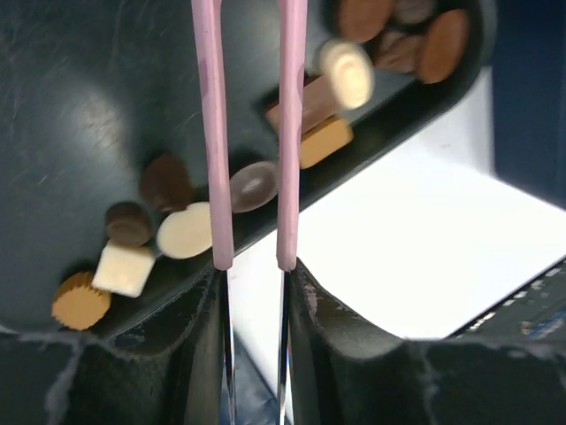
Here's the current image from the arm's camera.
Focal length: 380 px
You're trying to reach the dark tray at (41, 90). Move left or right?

left

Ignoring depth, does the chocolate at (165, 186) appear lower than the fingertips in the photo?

no

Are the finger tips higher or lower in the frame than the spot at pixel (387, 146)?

lower

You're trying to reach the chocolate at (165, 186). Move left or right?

left

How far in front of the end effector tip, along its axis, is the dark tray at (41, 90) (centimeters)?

7.9 centimeters

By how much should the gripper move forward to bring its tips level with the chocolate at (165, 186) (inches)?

2.1 inches

